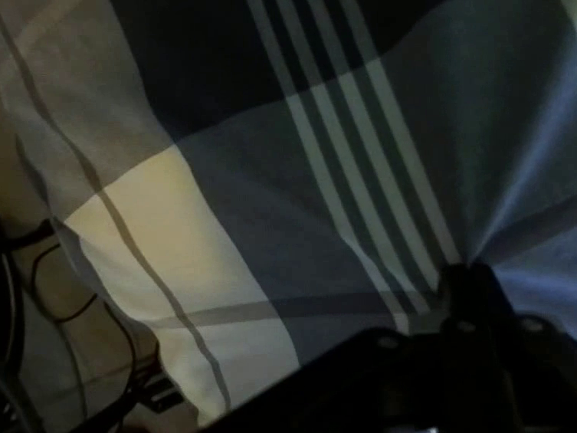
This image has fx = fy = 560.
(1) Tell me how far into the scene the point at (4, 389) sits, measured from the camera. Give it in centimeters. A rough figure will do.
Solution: The camera sees the point at (4, 389) at a depth of 80 cm.
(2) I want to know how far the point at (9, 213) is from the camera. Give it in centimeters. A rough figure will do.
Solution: The camera sees the point at (9, 213) at a depth of 109 cm.
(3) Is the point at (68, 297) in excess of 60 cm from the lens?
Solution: Yes.
